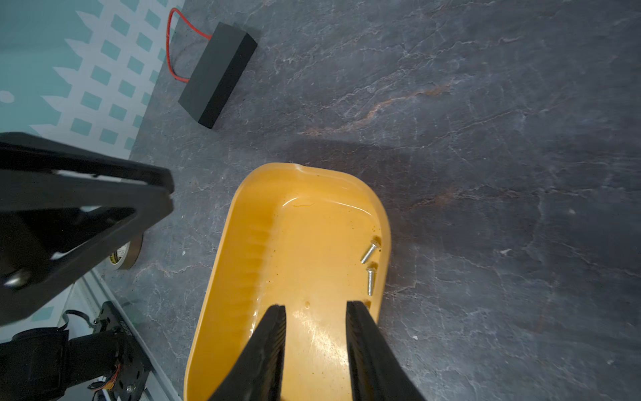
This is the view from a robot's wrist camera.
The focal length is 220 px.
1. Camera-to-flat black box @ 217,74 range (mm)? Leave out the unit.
382
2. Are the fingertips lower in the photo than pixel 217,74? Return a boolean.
True
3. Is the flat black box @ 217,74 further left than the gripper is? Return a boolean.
True
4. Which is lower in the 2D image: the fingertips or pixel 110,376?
Pixel 110,376
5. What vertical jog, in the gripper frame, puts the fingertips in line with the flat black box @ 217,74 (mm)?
up: 88
